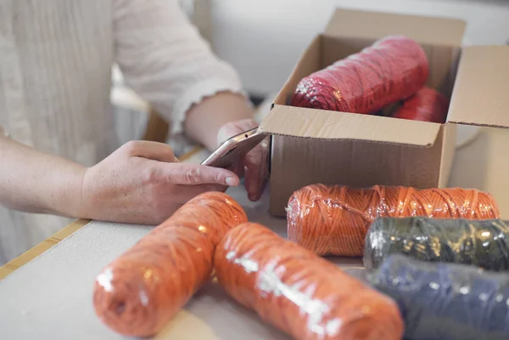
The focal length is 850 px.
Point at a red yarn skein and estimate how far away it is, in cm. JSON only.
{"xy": [366, 78], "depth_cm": 102.7}
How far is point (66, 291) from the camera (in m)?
0.863
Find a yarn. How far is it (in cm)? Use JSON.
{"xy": [361, 208], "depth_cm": 89.7}
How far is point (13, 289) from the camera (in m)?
0.863
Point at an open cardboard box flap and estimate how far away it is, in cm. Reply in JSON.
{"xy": [348, 127], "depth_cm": 86.8}
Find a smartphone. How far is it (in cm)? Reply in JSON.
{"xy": [235, 149], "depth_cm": 96.0}
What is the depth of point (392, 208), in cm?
89.2
